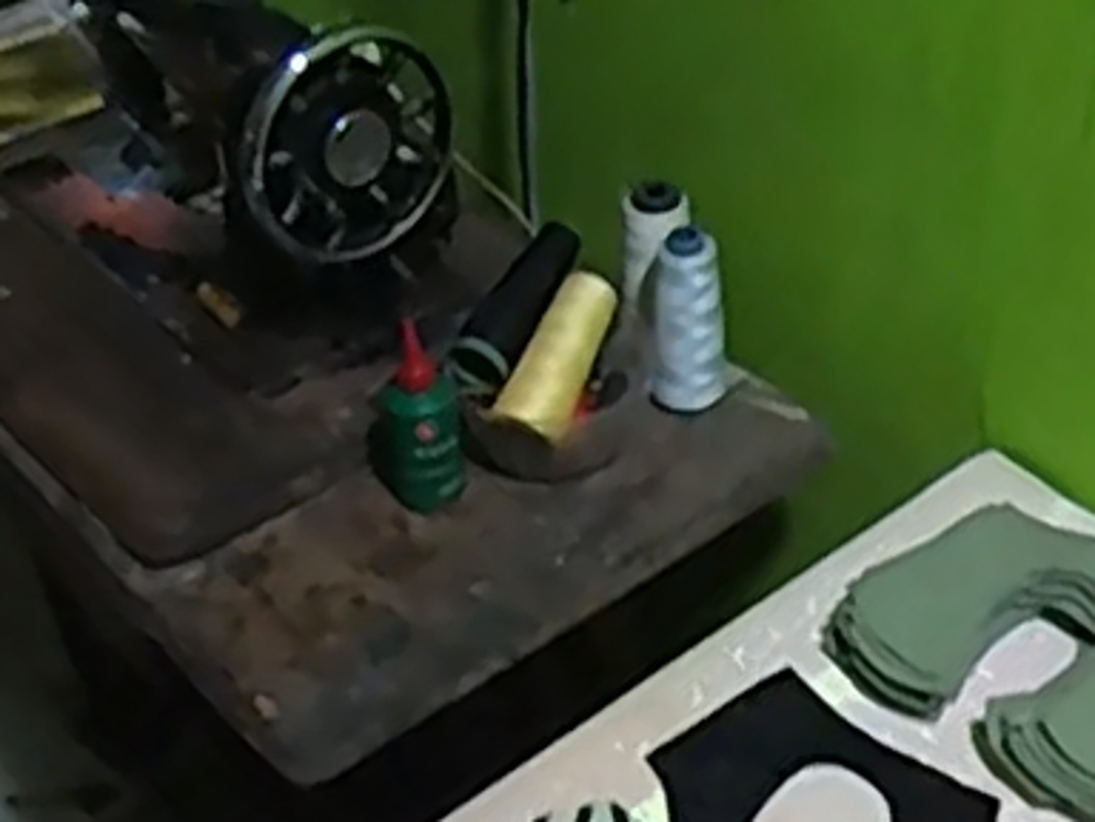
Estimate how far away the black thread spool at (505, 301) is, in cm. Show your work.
Opposite edges: (561, 223), (462, 390)
Real span ≈ 11.4 cm
Span in pixels = √((561 − 462)² + (390 − 223)²) = 194 px
Focal length ≈ 1630 px
Depth = focal length × real span / span in pixels = 1630 × 11.4 / 194 = 95.8 cm
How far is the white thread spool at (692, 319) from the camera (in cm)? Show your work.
Opposite edges: (687, 225), (687, 415)
Real span ≈ 11.3 cm
Span in pixels = 415 − 225 = 190 px
Depth = focal length × real span / span in pixels = 1630 × 11.3 / 190 = 96.9 cm
